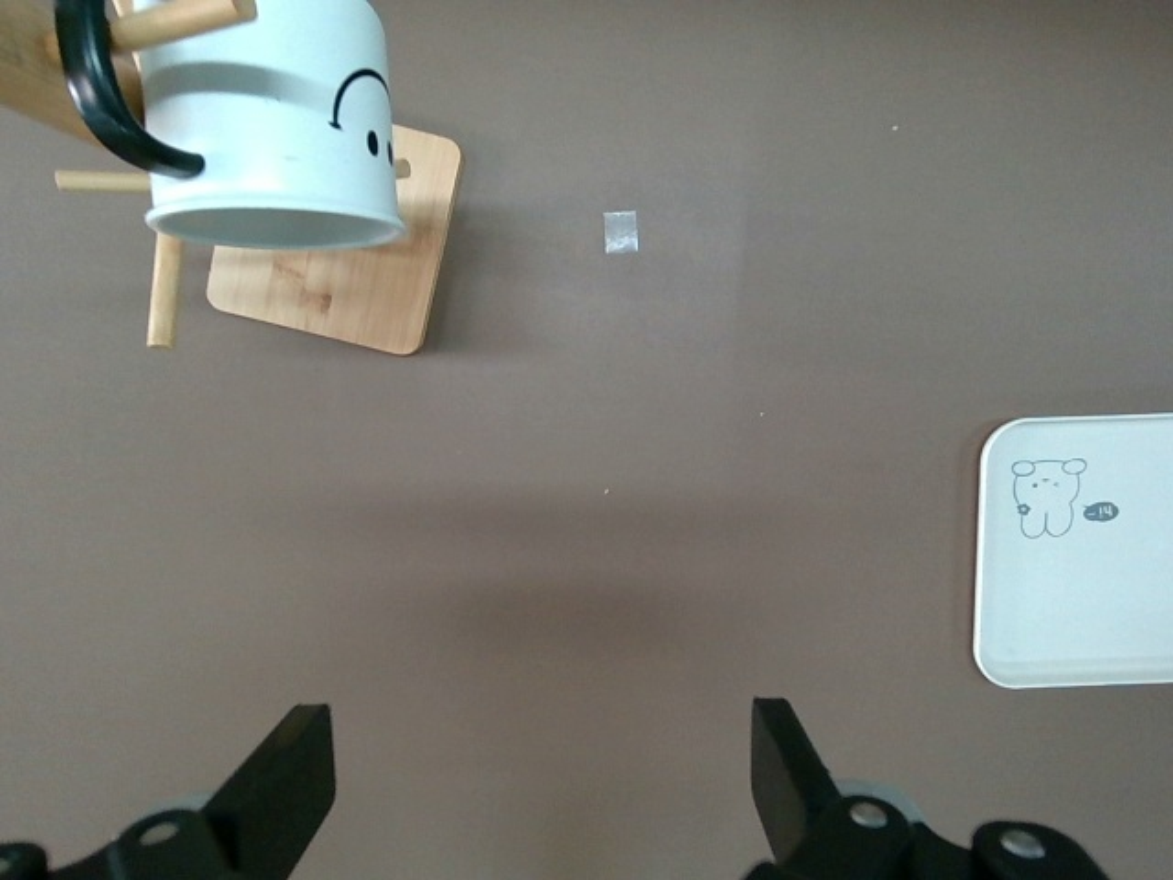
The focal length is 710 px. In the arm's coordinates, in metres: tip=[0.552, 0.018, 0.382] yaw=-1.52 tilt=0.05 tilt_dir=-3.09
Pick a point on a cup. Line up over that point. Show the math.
Cup: at (263, 147)
Going straight down, the gripper lands at: (579, 457)
Error right in the picture ≈ -0.099 m
Error up in the picture ≈ 0.154 m
Picture right, in the arm's axes = (cos(yaw), sin(yaw)) = (cos(-1.52), sin(-1.52)) = (0.051, -0.999)
Picture up, in the arm's axes = (-sin(yaw), cos(yaw)) = (0.999, 0.051)
Move = error right * picture right + error up * picture up = -0.099 * (0.051, -0.999) + 0.154 * (0.999, 0.051) = (0.149, 0.107) m
Target = tip + move = (0.552, 0.018) + (0.149, 0.107) = (0.701, 0.125) m
Length of the move = sqrt(0.149^2 + 0.107^2) = 0.183 m
Already lined up (within 0.02 m)? 0.183 >= 0.02, so no
